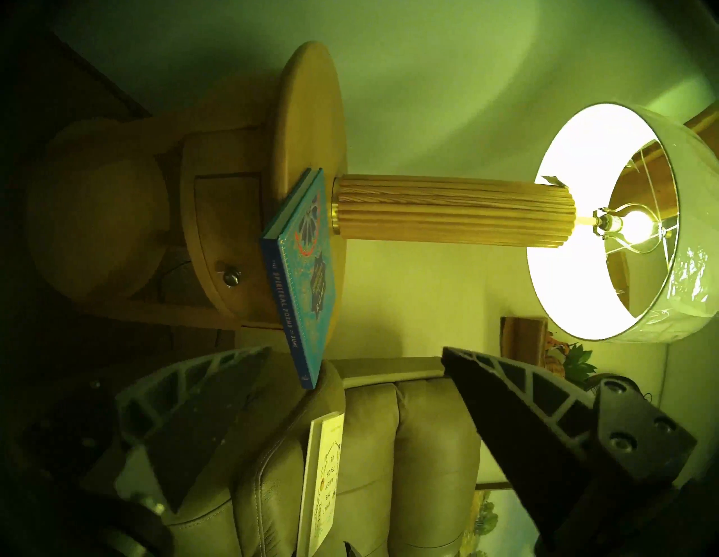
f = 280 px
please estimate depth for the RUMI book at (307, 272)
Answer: 0.260 metres
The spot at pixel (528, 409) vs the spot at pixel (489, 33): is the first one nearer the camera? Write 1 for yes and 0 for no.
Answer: 1
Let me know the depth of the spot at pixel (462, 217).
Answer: 0.446 metres
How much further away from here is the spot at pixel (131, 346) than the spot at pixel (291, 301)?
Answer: 0.491 metres
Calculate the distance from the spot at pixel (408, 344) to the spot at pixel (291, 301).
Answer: 1.133 metres
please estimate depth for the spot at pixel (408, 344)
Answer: 1.275 metres
